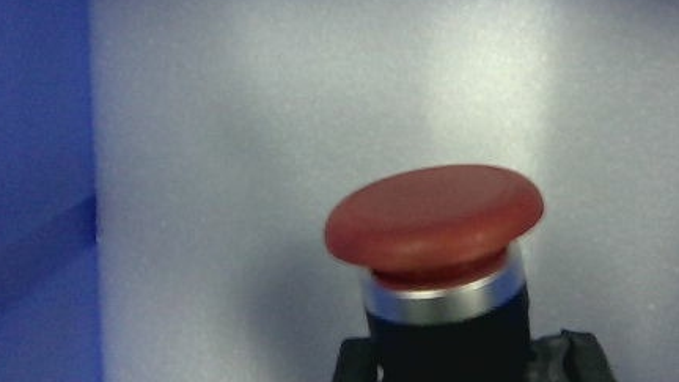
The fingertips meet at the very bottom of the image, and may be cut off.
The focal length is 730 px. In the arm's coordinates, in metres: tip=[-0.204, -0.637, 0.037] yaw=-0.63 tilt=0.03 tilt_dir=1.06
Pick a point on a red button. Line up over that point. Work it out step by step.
Red button: at (434, 227)
Spot straight below the gripper: (465, 381)
Offset right in the image ≈ -0.006 m
Offset up in the image ≈ 0.039 m
Image right, in the arm's axes = (cos(yaw), sin(yaw)) = (cos(-0.63), sin(-0.63)) = (0.808, -0.589)
Image up, in the arm's axes = (-sin(yaw), cos(yaw)) = (0.589, 0.808)
Move = offset right * image right + offset up * image up = -0.006 * (0.808, -0.589) + 0.039 * (0.589, 0.808) = (0.018, 0.035) m
Target = tip + move = (-0.204, -0.637) + (0.018, 0.035) = (-0.186, -0.602) m
Distance to move = sqrt(0.018^2 + 0.035^2) = 0.039 m
Lined up to begin with (within 0.02 m)? 0.039 >= 0.02, so no
